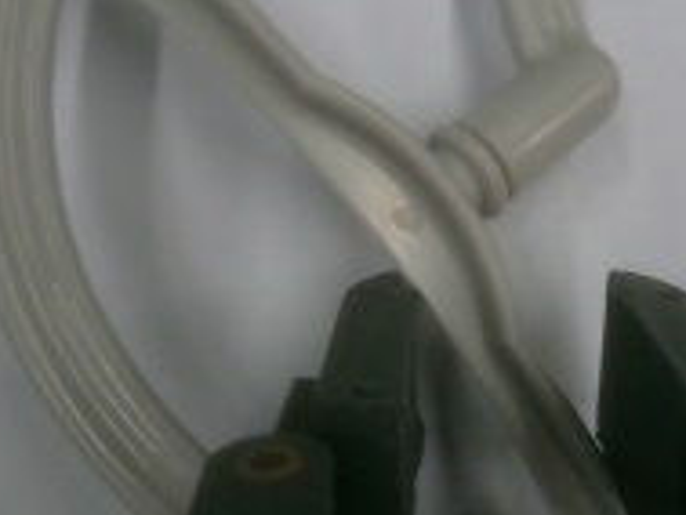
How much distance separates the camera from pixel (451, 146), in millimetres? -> Maybe 98 millimetres.
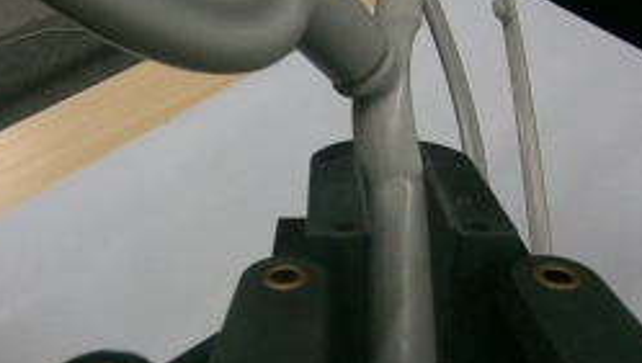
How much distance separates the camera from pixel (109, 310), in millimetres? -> Maybe 358 millimetres.
